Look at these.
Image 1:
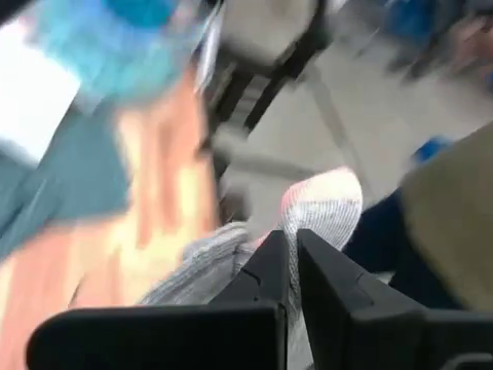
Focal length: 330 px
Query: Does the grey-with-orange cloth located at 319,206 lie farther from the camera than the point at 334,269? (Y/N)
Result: Y
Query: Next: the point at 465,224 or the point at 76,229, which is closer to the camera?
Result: the point at 76,229
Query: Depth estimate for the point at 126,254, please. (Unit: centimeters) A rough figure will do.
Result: 41 cm
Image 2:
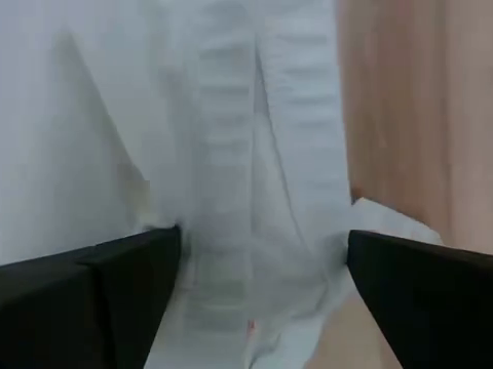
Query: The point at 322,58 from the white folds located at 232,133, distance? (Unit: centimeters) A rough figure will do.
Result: 4 cm
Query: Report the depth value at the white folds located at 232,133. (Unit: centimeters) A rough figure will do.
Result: 11 cm
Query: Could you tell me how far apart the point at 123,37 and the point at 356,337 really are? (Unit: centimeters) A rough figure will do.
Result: 15 cm
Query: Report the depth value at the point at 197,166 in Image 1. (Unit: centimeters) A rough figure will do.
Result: 55 cm
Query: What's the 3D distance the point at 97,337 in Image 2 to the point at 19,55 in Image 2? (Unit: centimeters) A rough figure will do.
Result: 9 cm
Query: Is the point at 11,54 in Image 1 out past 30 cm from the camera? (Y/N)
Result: Y
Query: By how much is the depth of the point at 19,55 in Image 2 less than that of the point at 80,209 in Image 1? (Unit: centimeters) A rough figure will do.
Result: 31 cm
